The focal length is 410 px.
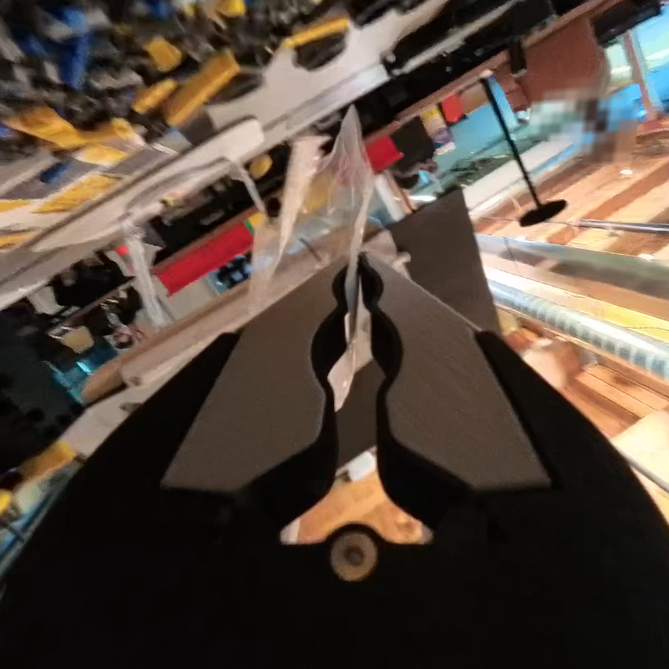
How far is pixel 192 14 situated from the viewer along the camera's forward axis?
11.6 centimetres

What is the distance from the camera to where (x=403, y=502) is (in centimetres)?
7.9

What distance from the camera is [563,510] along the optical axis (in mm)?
62

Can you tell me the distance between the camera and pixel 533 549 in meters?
0.06

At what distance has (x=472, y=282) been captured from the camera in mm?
451

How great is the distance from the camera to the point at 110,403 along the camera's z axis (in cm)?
40.3

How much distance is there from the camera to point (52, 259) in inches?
20.48

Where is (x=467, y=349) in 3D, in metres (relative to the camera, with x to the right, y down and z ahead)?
(0.030, 0.003, 0.091)

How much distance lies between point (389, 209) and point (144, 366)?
2.03 m

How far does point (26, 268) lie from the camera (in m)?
0.48

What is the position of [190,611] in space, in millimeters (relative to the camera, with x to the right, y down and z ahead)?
(-16, 31, 52)

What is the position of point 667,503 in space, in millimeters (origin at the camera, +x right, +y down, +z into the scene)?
(2055, 1012, 2469)

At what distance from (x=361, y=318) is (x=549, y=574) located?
0.386 ft

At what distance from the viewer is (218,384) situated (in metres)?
0.09

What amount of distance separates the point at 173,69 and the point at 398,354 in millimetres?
146
